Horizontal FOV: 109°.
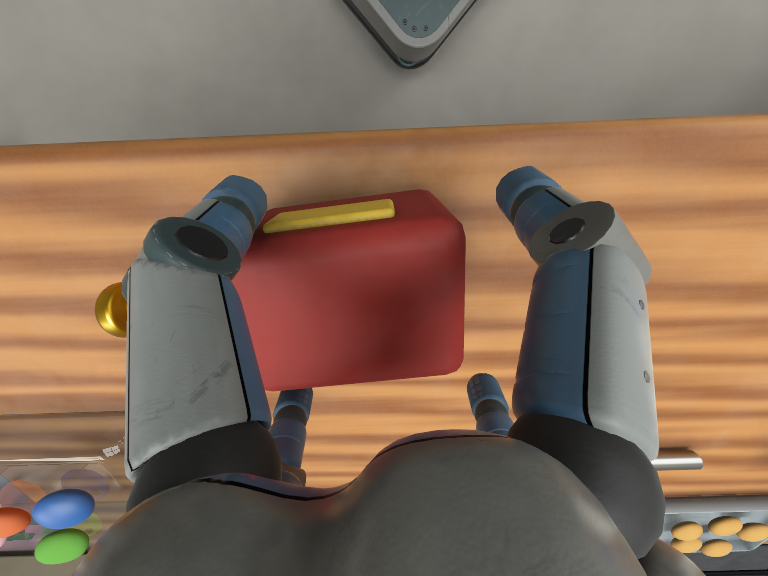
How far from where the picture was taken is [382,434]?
0.312 meters

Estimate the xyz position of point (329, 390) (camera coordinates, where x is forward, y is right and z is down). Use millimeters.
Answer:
(277, -55, 104)

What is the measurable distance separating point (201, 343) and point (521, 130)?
0.204 meters

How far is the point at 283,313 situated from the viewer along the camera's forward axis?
0.126m

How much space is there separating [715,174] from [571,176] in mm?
96

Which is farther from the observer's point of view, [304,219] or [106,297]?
[106,297]

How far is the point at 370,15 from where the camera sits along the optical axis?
54.5cm

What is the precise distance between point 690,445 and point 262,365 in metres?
0.488

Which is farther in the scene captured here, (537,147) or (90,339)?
(90,339)

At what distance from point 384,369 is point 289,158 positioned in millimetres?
144

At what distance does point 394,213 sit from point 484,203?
0.327 ft

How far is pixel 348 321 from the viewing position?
128 mm

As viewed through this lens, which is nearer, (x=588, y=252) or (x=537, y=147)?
(x=588, y=252)

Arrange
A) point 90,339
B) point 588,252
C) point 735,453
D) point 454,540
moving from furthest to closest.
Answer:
point 735,453 > point 90,339 > point 588,252 > point 454,540

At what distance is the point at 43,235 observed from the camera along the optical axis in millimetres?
199

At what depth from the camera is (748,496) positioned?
1.237 ft

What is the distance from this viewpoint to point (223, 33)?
70.6 centimetres

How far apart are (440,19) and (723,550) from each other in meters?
0.960

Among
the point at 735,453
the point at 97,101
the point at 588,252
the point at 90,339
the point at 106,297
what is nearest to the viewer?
the point at 588,252

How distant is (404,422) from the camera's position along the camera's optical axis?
30.2 cm

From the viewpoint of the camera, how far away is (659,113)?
79.7 cm

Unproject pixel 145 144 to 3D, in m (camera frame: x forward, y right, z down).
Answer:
(0.176, -0.153, -0.092)

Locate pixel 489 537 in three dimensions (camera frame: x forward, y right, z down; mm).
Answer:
(24, 9, 22)
